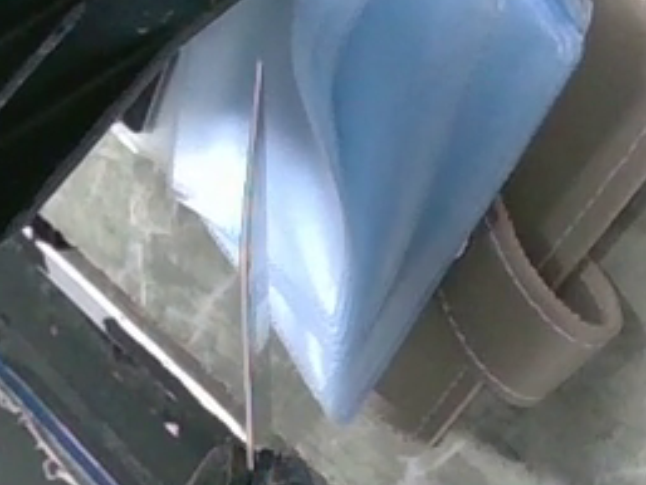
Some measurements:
Input: Which has the lower depth value, the surface at (622, 41) or the surface at (119, 260)? Tell me briefly.
Output: The surface at (622, 41) is in front.
Input: depth check: the surface at (496, 471) vs the surface at (569, 164), which is farther
Tell me briefly.
Output: The surface at (496, 471) is farther.
Input: Give me the range from the camera to the surface at (591, 212). Tell me briefly.
Output: It's roughly 16.8 centimetres from the lens.
Input: Need the farther of the surface at (307, 453) and the surface at (375, 348) from the camera. Tell me briefly.
Output: The surface at (307, 453), it's more distant.
Input: Estimate the true distance between the surface at (119, 260) and the surface at (307, 453). Tell me briefly.
Output: Roughly 7.3 centimetres.
Input: How far is it from the surface at (496, 471) over to the surface at (591, 212)? Tell me briefly.
Output: ~5.7 centimetres
Input: Straight-line distance, the surface at (375, 348) to the surface at (569, 164)? Tell me briefly.
Output: Roughly 4.2 centimetres.
